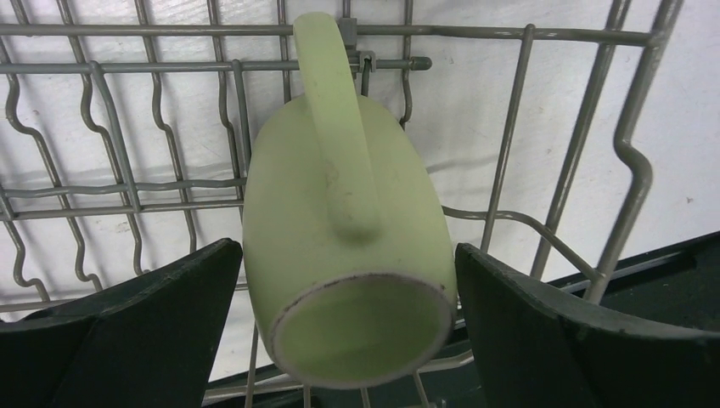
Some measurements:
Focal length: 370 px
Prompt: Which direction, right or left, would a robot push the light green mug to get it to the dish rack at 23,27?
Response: left

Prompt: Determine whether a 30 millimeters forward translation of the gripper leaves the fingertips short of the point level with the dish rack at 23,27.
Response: yes

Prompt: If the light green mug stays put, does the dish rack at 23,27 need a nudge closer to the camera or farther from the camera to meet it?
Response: closer

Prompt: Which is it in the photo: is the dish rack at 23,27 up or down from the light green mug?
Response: up

